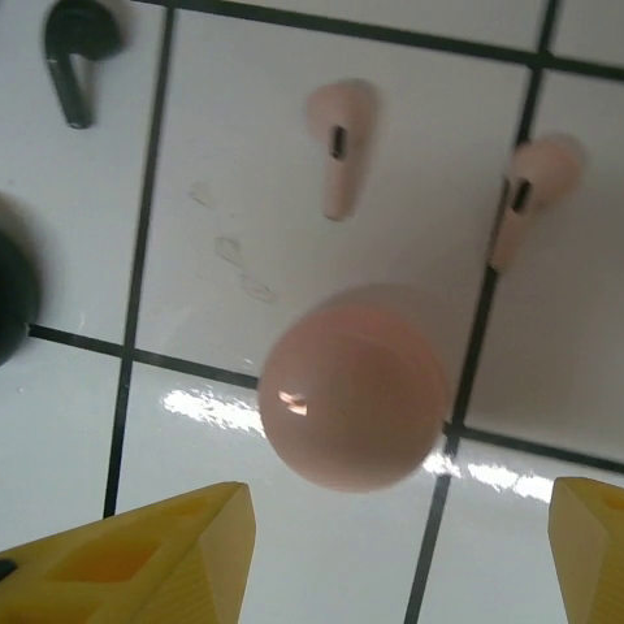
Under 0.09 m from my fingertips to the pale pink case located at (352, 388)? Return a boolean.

True

